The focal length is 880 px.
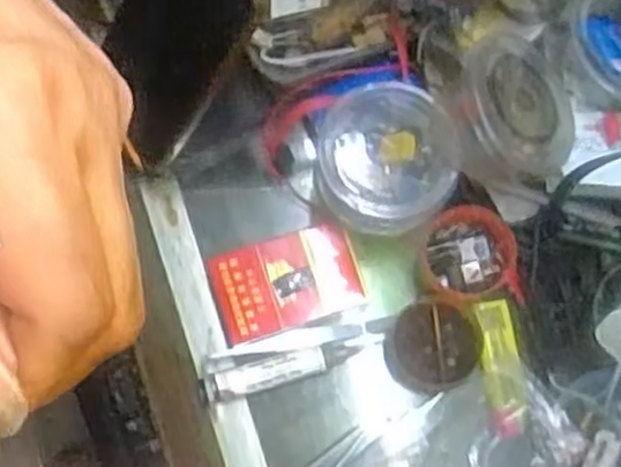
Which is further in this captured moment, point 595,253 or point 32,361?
point 595,253

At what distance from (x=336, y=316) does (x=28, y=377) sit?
0.368m

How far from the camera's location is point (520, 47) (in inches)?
18.97

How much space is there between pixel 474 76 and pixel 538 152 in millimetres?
54

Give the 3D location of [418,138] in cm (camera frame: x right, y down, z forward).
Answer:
(6.4, -5.6, 52.3)

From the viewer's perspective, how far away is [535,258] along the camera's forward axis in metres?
0.536

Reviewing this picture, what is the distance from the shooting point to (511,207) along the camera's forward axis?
55.6 cm

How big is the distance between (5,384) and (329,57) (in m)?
0.387

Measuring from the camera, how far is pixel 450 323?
0.534 meters

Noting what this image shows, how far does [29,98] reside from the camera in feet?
0.569

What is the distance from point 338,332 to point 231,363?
69 millimetres

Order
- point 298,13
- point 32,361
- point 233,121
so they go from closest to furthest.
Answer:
point 32,361 → point 298,13 → point 233,121

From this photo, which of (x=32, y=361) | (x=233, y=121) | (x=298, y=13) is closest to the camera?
(x=32, y=361)

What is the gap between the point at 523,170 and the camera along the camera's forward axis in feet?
1.597

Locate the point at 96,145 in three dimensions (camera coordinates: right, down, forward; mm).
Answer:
(-45, -19, 186)

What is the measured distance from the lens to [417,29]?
535 millimetres

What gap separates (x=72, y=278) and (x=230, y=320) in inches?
13.84

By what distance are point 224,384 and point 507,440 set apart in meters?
0.168

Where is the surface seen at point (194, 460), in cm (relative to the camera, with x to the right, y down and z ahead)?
(-7.2, 14.0, 53.5)

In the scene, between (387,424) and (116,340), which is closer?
(116,340)

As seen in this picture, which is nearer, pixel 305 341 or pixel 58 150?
pixel 58 150

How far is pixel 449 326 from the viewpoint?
1.753ft

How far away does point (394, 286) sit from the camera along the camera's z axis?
54.3 cm
